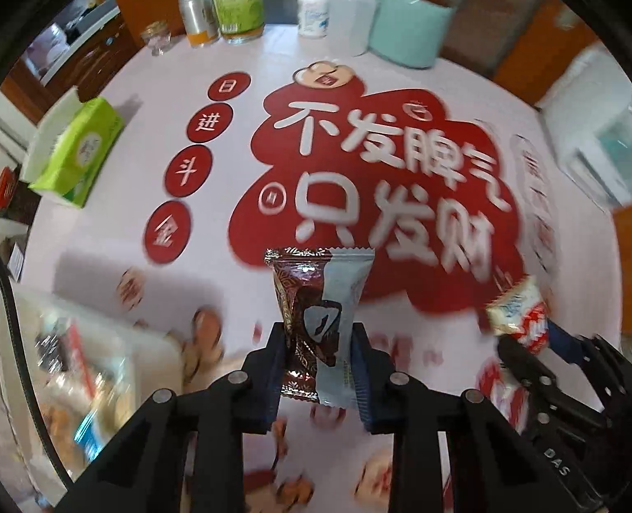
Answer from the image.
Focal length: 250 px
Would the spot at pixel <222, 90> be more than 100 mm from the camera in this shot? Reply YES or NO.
YES
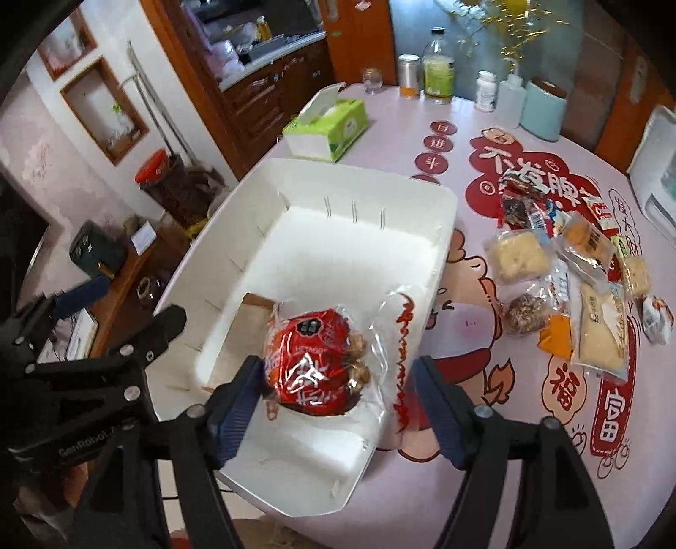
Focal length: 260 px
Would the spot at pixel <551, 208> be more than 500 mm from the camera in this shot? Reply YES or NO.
NO
